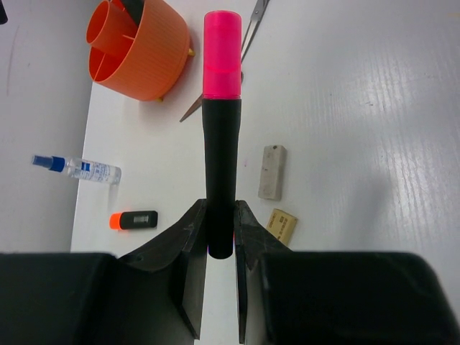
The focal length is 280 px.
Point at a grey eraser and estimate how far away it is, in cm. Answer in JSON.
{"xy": [274, 161], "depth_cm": 27.6}
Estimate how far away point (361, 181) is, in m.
0.23
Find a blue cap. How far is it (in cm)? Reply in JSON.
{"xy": [53, 163], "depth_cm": 40.9}
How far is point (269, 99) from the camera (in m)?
0.31
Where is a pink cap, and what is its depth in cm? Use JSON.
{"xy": [223, 24], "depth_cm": 10.2}
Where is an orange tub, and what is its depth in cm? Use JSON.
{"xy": [136, 61], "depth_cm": 35.3}
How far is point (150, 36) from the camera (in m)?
0.35
